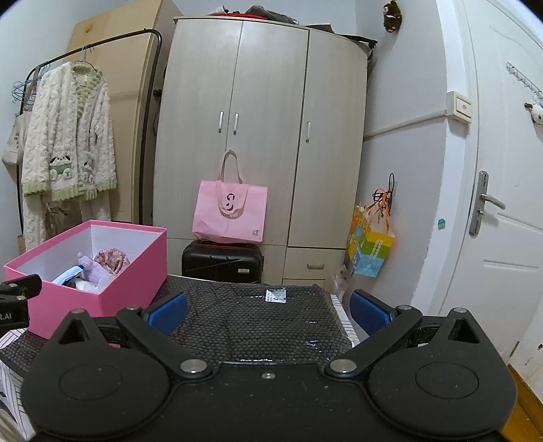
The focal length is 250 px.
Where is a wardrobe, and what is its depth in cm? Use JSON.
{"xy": [265, 136], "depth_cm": 115.4}
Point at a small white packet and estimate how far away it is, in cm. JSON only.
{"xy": [276, 295], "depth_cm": 50.5}
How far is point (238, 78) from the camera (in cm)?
105.4
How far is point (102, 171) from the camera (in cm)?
104.4
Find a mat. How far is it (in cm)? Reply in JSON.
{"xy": [258, 316], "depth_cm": 43.5}
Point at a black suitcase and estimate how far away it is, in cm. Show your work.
Pixel: (222, 261)
Opposite edges: (181, 258), (263, 265)
Size in the image = sqrt((263 - 181)^2 + (265 - 258)^2) = 82 px
Physical size: about 35.7 cm
Distance from the camera = focal length * physical size / size in the image = 250 * 35.7 / 82 = 108.8 cm
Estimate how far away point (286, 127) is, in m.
1.15
